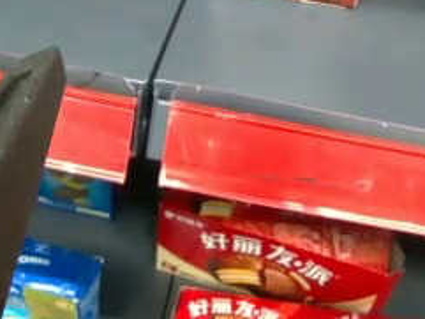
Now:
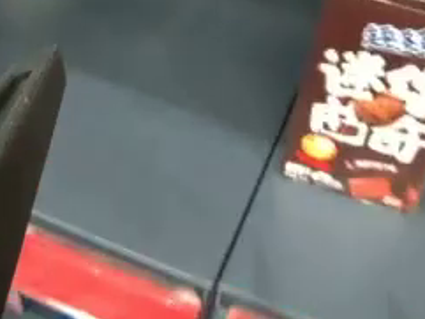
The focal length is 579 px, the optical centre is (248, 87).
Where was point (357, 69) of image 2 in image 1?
out of view
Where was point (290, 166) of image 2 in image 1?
out of view
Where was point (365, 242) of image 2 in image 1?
[313, 33]
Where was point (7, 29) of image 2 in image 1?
out of view
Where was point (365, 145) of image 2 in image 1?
out of view
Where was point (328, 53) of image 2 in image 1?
out of view
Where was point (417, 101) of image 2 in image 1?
out of view
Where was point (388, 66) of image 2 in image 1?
out of view
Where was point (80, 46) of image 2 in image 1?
out of view
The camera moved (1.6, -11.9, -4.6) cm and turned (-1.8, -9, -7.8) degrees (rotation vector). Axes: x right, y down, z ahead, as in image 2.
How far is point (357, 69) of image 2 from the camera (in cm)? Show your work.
Same point in image 1: out of view, so can't triangulate
Depth by eye ≈ 29.3 cm
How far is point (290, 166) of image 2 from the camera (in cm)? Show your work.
Same point in image 1: out of view, so can't triangulate
Depth by eye ≈ 35.2 cm
